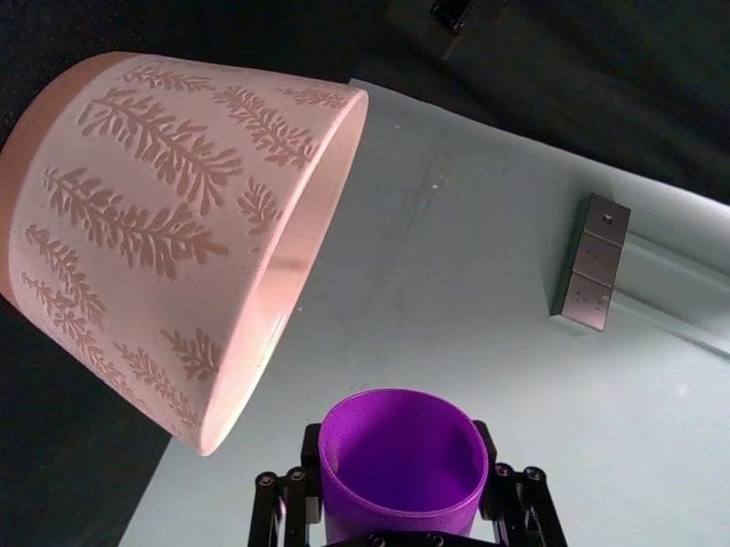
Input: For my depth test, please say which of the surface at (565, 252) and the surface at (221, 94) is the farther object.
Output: The surface at (565, 252).
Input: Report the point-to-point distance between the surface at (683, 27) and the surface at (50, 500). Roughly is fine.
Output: 951 millimeters.
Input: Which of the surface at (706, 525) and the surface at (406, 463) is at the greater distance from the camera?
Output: The surface at (706, 525).
